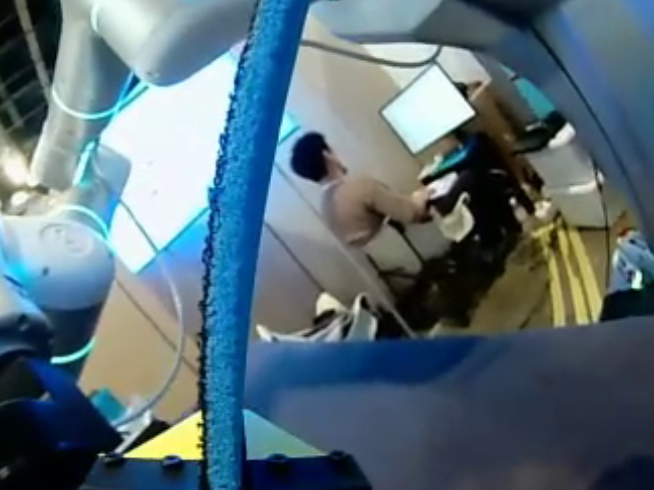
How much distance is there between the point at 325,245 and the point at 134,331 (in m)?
1.102

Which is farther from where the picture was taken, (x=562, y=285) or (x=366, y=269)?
(x=366, y=269)

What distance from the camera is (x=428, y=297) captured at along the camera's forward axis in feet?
7.169

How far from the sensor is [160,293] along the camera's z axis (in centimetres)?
210.2

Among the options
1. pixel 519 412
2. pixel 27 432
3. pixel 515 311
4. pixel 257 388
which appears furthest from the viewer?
pixel 515 311

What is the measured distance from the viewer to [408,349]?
1.618 feet

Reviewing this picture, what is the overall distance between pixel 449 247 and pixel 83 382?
2.036 m

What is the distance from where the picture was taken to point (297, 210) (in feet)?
6.925

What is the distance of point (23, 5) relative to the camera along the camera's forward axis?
330.5 cm

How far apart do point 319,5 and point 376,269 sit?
5.951ft

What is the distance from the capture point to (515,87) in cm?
217.3

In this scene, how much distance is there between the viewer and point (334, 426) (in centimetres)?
44.7

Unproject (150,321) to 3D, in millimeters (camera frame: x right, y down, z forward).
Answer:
(-919, 410, 2087)

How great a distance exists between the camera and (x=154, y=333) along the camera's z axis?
6.861 feet

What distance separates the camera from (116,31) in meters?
0.302

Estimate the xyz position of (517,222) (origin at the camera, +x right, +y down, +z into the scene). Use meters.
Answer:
(1.082, -0.122, 2.230)

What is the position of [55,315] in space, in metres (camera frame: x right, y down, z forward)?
(-0.207, 0.056, 0.278)

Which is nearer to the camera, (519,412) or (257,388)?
(519,412)

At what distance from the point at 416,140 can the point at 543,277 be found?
1.213m

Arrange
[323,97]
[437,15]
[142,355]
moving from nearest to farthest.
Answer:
1. [437,15]
2. [142,355]
3. [323,97]

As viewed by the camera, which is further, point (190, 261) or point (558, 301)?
point (190, 261)

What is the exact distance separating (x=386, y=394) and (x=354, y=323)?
111.8 centimetres

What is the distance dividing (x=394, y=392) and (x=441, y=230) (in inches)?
65.08
